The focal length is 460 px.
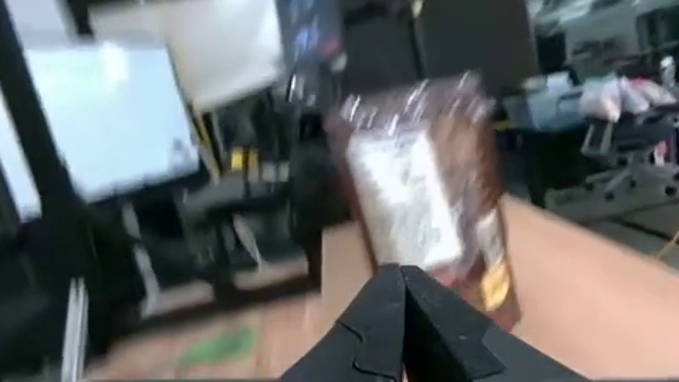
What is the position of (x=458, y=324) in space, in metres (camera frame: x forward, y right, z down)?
(0.072, 0.019, 0.021)

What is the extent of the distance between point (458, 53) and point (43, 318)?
8.588ft

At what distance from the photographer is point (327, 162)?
54.8 centimetres

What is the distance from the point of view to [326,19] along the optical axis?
1.16 m

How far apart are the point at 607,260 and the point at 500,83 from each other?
9.627 feet

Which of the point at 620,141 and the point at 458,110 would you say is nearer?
the point at 458,110

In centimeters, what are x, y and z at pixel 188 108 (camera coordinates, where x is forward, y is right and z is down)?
(306.6, -98.7, -53.8)

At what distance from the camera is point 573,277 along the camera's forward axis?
0.855 feet

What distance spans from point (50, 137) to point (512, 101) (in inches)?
93.31

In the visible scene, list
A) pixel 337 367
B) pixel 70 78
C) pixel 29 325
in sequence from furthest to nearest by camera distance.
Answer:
1. pixel 70 78
2. pixel 29 325
3. pixel 337 367

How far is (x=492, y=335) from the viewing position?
0.223ft

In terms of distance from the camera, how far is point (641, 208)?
3.06 m

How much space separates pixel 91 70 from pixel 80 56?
86 mm

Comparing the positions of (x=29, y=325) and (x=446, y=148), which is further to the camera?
(x=29, y=325)

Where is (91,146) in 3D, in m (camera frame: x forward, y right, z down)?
(2.551, -1.345, -0.238)

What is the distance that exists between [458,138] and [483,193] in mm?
31

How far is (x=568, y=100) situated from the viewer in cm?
222.5

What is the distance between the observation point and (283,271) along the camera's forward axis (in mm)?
844

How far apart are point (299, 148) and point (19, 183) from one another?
2404 mm

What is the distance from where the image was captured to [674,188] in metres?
3.26

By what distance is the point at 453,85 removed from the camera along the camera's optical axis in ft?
0.75

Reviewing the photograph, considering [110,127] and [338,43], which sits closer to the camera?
[338,43]

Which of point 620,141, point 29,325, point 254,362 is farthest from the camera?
point 620,141
